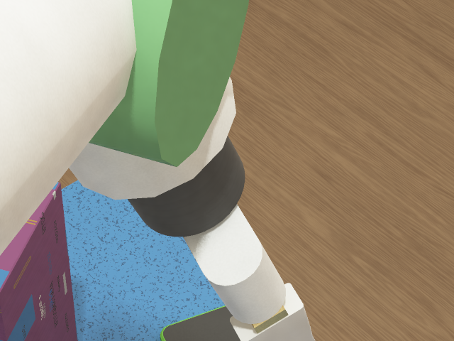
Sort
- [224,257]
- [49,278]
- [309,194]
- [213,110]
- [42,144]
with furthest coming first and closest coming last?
[309,194] > [49,278] > [224,257] > [213,110] > [42,144]

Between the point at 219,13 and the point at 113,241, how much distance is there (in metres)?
0.580

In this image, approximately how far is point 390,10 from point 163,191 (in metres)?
1.982

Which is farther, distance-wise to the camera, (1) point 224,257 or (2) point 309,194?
(2) point 309,194

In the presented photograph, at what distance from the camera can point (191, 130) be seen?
0.371 metres

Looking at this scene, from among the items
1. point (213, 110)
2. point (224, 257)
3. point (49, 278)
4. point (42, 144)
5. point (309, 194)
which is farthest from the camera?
point (309, 194)

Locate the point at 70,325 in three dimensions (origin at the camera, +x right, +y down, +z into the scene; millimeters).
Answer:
(-106, 105, 803)

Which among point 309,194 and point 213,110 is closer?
point 213,110

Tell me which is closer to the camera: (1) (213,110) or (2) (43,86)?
(2) (43,86)

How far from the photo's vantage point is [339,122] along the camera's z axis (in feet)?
6.882

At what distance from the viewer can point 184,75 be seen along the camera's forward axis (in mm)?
348

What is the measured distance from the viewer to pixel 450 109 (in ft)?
6.988

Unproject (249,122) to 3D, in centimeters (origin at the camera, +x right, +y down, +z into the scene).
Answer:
(4.0, -8.5, 209.2)

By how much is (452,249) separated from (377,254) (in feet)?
0.405

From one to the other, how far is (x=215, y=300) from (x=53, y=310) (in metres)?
0.168

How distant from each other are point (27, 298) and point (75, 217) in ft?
0.812

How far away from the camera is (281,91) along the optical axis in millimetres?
2151

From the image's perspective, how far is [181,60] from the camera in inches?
13.41

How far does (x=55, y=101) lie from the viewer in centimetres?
25.6

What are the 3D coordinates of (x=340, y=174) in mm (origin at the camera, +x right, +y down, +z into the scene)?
(193, 7, 2007)

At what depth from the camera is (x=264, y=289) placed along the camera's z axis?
0.446 metres

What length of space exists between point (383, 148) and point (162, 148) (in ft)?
5.683

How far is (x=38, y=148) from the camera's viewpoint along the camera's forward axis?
0.243m
